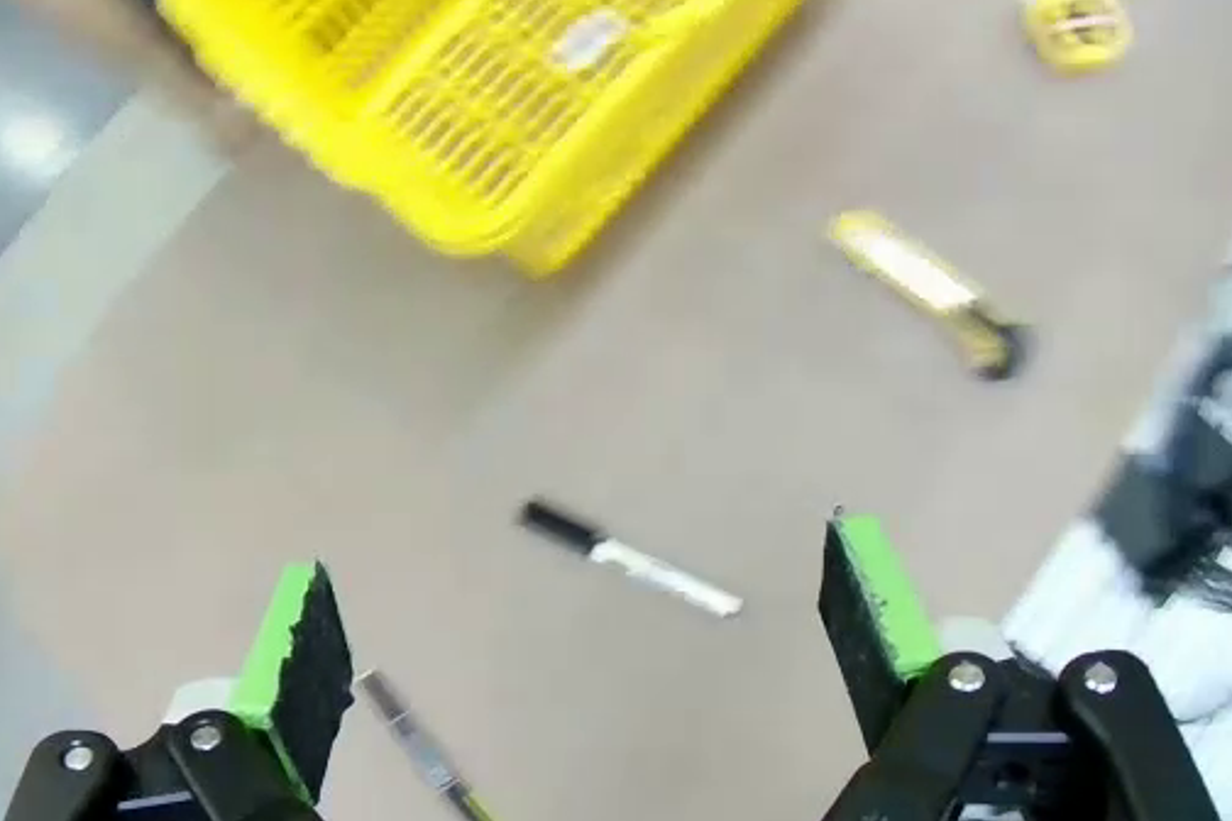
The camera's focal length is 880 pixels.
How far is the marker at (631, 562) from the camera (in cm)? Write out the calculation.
Actual size: about 13.8 cm
Edge pixels: (522, 508), (734, 613)
Size in pixels = sqrt((734 - 522)^2 + (613 - 508)^2) = 237 px
Distance = focal length * actual size / size in pixels = 880 * 13.8 / 237 = 51.2 cm
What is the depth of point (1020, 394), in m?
0.470
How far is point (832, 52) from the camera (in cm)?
55.0
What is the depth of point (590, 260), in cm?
54.6
